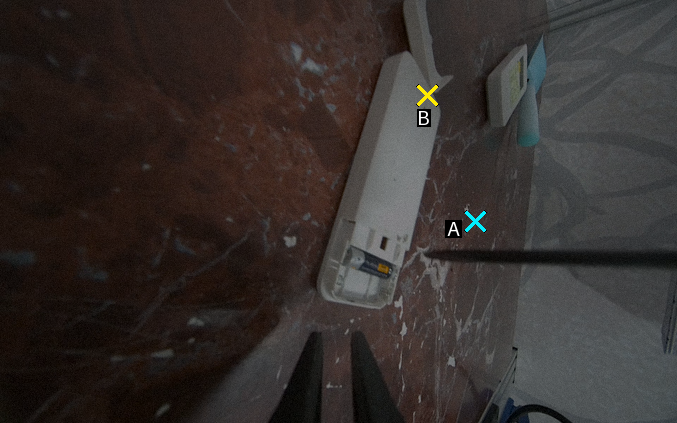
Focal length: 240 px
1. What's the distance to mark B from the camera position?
142 mm
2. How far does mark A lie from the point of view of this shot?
277 mm
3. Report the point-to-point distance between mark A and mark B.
189 mm
